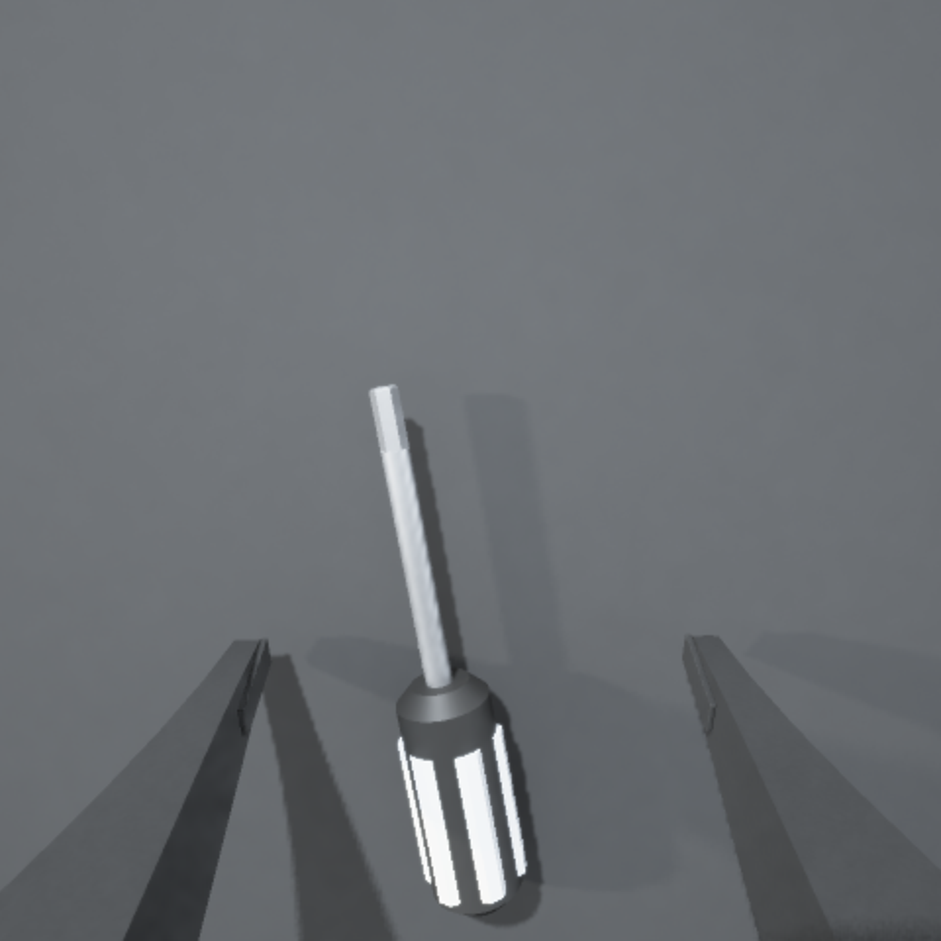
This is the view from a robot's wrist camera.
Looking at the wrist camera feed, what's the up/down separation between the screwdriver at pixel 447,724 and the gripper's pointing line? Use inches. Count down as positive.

+0.2

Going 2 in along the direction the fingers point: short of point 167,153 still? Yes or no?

no

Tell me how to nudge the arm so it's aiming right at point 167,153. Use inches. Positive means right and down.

-1.9, -3.0

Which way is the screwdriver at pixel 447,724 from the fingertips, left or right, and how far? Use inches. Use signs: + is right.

-0.2

